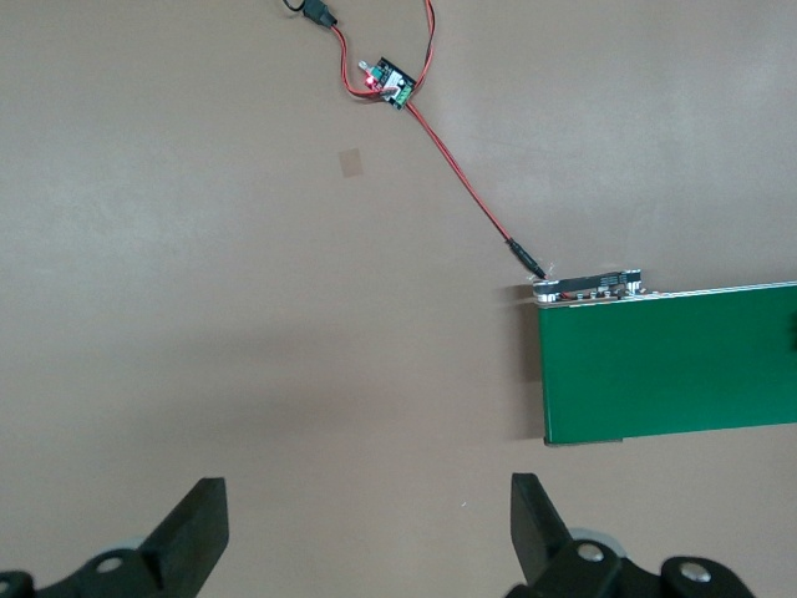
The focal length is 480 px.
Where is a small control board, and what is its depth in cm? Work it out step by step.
Pixel: (386, 80)
Edge pixels: (361, 62), (409, 97)
Apparent size = √((409 − 361)² + (97 − 62)²) = 59 px
Physical size ≈ 6.5 cm
Depth = focal length × physical size ÷ apparent size = 480 × 6.5 ÷ 59 = 52.9 cm
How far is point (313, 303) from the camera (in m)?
0.575
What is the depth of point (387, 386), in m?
0.586
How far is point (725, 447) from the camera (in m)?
0.583
